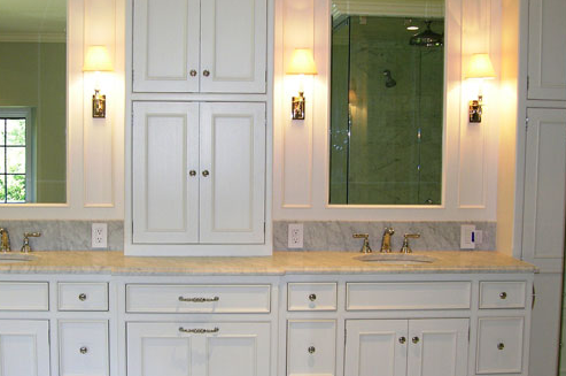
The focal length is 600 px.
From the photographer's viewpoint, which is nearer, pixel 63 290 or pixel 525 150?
pixel 63 290

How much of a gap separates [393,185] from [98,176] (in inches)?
64.0

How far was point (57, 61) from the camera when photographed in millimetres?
3155

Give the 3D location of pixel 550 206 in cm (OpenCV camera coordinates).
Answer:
(142, 10, 331)

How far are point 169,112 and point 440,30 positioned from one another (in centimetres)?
157

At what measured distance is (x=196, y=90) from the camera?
2.96m

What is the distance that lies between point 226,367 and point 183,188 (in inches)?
35.3

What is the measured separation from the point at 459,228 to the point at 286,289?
1175 mm

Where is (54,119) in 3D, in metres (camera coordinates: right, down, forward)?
(-1.24, -0.37, 3.17)

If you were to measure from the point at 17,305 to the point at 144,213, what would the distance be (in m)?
0.73

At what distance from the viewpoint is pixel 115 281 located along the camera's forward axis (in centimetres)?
273

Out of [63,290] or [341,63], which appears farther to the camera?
[341,63]

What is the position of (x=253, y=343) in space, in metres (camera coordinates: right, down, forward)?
(-0.14, 0.73, 2.81)

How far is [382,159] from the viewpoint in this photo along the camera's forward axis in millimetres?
3367

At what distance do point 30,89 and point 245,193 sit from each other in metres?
1.31

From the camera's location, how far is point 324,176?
3320 mm

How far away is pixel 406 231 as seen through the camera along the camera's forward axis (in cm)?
341

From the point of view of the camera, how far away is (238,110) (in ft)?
9.83

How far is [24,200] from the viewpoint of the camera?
318cm

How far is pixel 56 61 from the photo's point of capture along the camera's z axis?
10.4 ft

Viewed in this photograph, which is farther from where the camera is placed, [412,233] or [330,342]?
[412,233]
